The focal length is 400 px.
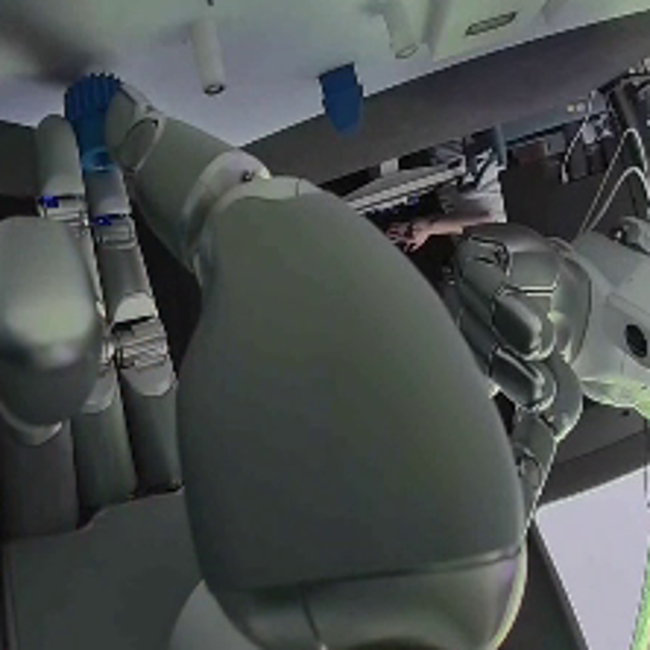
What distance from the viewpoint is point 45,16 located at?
67 millimetres

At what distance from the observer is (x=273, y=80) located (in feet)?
0.549

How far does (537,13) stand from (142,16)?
0.174 m

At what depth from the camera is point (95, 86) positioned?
0.320 feet

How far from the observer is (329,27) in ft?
0.449

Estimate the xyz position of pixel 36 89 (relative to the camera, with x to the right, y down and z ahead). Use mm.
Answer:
(-90, -61, 93)

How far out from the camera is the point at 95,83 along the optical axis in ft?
0.320

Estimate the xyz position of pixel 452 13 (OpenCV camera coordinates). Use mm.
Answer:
(56, -93, 135)

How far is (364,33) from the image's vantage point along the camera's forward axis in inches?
5.96

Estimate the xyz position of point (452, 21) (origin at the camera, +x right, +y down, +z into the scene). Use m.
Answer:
(0.058, -0.095, 0.143)

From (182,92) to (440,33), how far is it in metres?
0.114

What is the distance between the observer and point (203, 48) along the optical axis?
0.341 feet

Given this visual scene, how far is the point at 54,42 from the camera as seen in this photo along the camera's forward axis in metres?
0.078

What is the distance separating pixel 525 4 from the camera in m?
0.141
